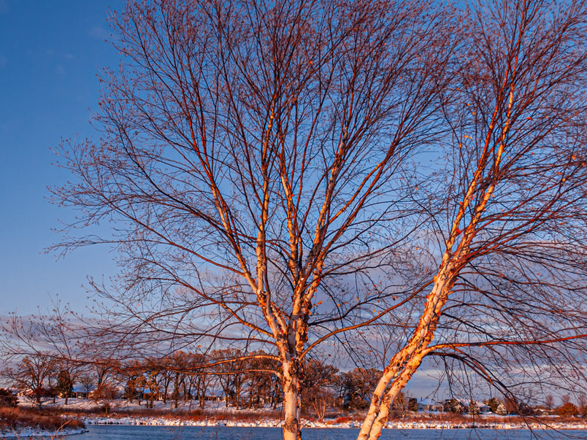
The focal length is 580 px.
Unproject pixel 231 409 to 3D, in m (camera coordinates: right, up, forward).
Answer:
(-1.01, -3.12, 9.55)

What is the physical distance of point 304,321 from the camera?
909 cm

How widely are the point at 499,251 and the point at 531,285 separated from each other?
26.8 inches

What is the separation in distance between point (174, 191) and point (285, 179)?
68.7 inches

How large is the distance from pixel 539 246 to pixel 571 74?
7.82ft

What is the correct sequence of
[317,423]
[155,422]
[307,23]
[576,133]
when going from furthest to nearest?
[155,422]
[317,423]
[307,23]
[576,133]

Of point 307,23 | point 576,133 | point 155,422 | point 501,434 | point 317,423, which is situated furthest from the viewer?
point 155,422

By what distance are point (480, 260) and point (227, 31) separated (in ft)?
16.8

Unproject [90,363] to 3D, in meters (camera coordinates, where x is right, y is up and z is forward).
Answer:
(-2.81, -2.02, 8.45)

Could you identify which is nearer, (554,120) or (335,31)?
(554,120)

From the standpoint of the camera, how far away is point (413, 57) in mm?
9021

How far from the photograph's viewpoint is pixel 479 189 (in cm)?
785

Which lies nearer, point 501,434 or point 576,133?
point 576,133

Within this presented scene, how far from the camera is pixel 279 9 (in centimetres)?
887

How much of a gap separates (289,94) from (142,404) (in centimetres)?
545

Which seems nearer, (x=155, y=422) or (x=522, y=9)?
(x=522, y=9)

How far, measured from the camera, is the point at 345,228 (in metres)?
9.22

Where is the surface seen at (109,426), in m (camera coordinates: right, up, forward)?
(-18.76, -21.41, 61.49)

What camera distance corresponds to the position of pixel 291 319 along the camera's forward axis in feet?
29.5

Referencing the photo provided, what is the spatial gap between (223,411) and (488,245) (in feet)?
16.2

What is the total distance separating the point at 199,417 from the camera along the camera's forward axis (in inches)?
344

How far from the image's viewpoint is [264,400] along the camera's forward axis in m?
9.77

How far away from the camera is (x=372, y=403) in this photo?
795 cm
